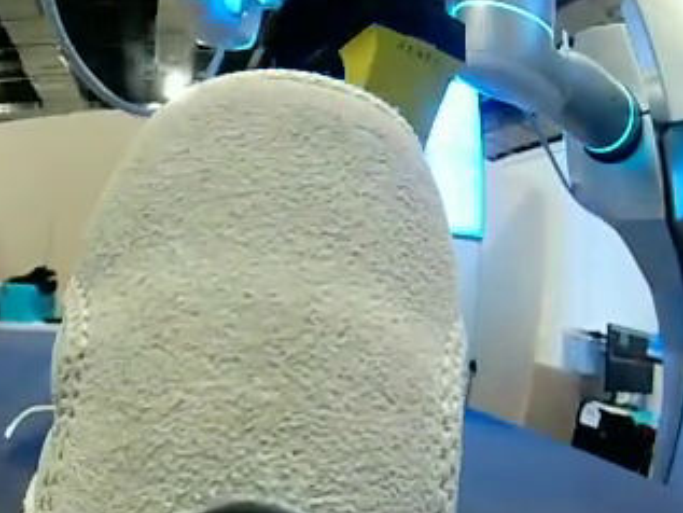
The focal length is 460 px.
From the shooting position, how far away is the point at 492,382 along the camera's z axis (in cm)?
281.3

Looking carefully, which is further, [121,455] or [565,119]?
[565,119]

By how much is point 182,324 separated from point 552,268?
340.3cm

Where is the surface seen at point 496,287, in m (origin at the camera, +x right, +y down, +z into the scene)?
(1.026, 0.154, 2.892)

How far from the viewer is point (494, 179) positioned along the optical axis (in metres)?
3.028

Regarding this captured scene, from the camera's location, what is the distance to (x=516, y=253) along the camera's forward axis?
2991 mm

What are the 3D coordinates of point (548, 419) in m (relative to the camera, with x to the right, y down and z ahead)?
(1.455, 0.968, 2.735)

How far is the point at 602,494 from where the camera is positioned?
256mm

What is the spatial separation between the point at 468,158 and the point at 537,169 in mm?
1926

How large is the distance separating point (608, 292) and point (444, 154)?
170.2cm

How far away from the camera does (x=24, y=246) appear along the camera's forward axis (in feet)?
6.705

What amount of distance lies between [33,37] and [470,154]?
400.3cm

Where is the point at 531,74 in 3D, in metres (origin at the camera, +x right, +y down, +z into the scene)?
(0.226, -0.217, 0.466)

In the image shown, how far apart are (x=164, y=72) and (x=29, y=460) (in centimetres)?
491.5

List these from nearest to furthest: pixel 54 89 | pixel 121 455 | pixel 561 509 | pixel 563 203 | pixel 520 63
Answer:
pixel 121 455 < pixel 561 509 < pixel 520 63 < pixel 563 203 < pixel 54 89

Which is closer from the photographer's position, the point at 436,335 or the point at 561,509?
the point at 436,335

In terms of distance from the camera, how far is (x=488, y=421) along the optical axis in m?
0.460

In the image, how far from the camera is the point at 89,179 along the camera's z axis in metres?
2.170

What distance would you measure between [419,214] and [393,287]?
1.2 cm

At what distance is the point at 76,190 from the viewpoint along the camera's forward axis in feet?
7.049

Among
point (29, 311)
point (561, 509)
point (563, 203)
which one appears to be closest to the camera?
point (561, 509)

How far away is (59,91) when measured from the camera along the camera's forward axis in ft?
12.912

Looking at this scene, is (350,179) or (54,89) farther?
(54,89)
